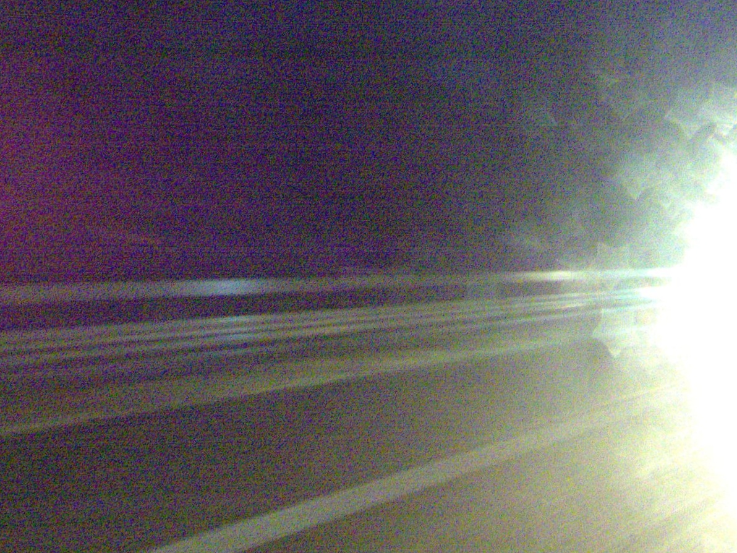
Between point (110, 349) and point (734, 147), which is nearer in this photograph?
point (110, 349)

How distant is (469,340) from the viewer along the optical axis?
9401mm

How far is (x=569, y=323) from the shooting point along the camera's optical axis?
37.5ft

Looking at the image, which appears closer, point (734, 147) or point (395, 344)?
point (395, 344)

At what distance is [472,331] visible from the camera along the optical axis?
10621mm

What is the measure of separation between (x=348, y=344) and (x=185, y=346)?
2.53 metres

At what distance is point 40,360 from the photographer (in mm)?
5933

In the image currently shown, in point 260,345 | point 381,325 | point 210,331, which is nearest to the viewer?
point 210,331

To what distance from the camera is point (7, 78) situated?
32.8 ft

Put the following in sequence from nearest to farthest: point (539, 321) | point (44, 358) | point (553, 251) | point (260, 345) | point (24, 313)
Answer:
point (44, 358) → point (260, 345) → point (24, 313) → point (539, 321) → point (553, 251)

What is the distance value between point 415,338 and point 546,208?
12.2 m

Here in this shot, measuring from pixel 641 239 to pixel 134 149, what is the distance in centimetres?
1671

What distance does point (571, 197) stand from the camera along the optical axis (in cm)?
2071

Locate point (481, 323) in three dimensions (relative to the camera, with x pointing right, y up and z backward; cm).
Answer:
(191, -75, -1012)

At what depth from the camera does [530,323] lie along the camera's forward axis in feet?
37.2

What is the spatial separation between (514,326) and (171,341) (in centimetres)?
643

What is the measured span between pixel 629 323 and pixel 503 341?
4.03 m

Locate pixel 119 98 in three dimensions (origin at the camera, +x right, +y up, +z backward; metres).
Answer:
(-4.83, 3.37, -12.25)

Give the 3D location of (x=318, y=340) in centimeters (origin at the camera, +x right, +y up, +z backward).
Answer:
(-63, -81, -819)

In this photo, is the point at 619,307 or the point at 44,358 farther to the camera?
the point at 619,307

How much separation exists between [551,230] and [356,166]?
6290mm

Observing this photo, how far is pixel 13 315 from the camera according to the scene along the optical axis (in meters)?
9.16

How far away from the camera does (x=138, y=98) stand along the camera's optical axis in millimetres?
12285
